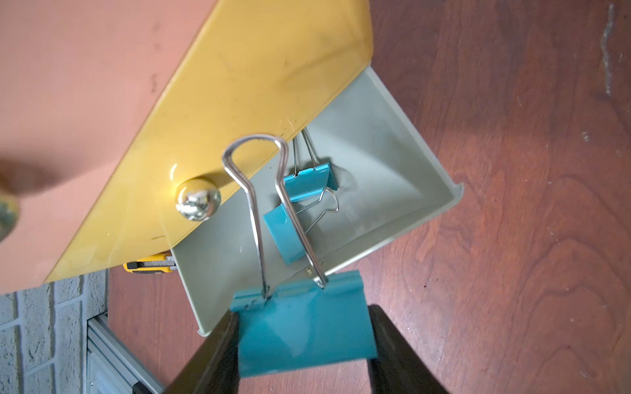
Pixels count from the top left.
Which object lies further away from the lens, the spot at pixel (211, 160) or the spot at pixel (385, 331)?
The spot at pixel (211, 160)
depth of the spot at pixel (370, 307)
[centimeters]
About 9.3 cm
Range to the spot at pixel (145, 100)? [centimeters]
About 6.1 cm
Depth of the spot at pixel (555, 103) from the viewer? [centimeters]
About 16.1 cm
How far from the camera would you say the spot at pixel (505, 351) is? [centimeters]
About 18.4 cm
camera to the spot at pixel (501, 327) distance pls
[centimeters]
About 18.4 cm
